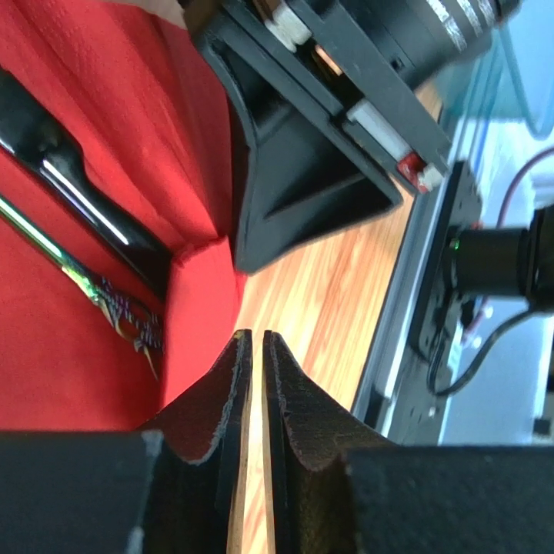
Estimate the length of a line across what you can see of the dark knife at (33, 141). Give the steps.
Real size ≈ 1.8 cm
Endpoints: (17, 159), (55, 118)
Size in pixels = sqrt((55 - 17)^2 + (159 - 118)^2) = 56 px
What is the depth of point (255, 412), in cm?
25.4
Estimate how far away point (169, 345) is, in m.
0.202
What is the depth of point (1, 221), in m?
0.152
